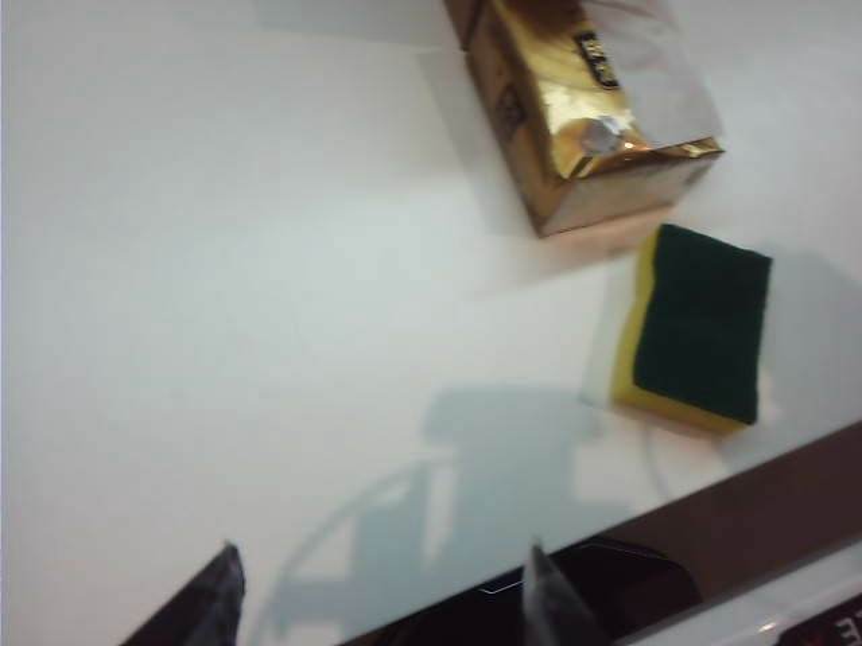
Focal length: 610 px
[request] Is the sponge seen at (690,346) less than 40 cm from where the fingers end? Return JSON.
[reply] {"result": true}
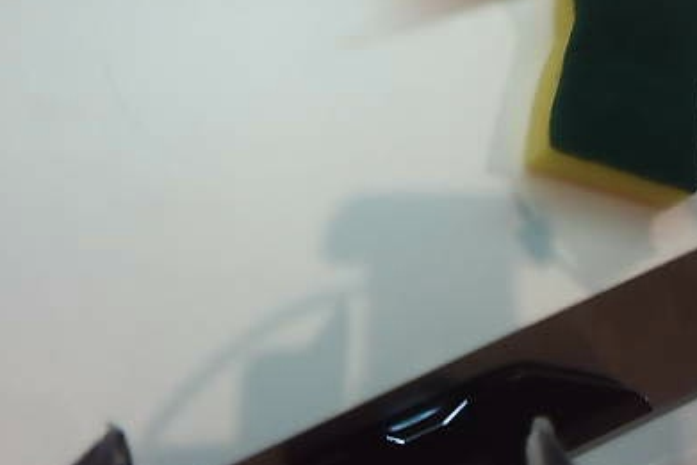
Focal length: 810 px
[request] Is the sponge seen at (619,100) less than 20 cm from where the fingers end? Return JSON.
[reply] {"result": false}
